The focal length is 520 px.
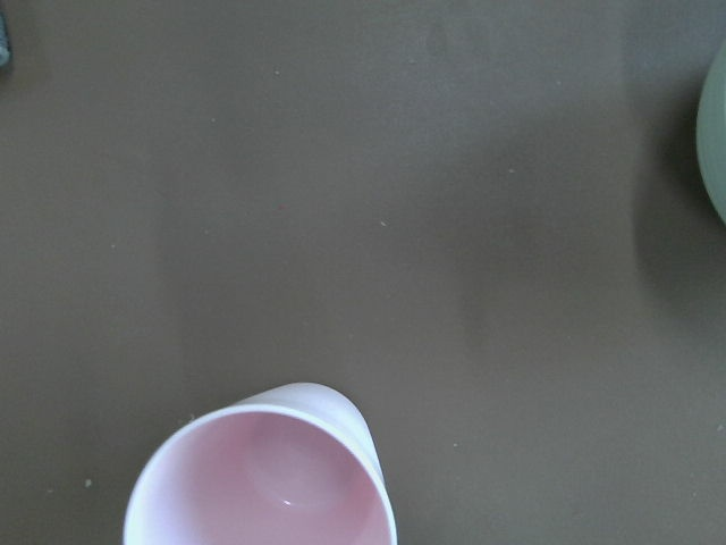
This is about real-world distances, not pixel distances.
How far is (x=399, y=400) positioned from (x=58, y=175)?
0.597 feet

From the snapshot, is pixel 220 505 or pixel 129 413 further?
pixel 129 413

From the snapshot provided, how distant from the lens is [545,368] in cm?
22.3

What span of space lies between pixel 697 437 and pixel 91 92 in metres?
0.302

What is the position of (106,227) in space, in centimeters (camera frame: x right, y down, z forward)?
(-11.5, -1.9, 23.4)

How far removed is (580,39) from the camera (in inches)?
8.78

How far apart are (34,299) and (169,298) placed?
0.204 feet

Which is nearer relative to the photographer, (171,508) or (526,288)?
(171,508)

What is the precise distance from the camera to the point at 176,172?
0.232 metres

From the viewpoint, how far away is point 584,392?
22.2cm

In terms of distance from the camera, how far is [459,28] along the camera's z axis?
226 mm

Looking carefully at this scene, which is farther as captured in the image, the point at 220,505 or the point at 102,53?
the point at 102,53

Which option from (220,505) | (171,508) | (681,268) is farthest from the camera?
(681,268)

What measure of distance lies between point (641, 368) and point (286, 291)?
0.154m

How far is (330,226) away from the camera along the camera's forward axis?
8.99 inches

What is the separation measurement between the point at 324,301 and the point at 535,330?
0.091 metres

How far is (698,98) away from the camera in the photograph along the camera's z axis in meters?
0.219

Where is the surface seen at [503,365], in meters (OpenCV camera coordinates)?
(0.059, 0.040, 0.224)

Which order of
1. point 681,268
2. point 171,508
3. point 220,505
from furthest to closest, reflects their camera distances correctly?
point 681,268 > point 220,505 > point 171,508

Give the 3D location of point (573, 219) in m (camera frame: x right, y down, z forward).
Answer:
(0.089, -0.022, 0.223)

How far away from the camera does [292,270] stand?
22.9 centimetres

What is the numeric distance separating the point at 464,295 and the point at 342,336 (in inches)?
2.19

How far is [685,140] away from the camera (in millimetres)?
220
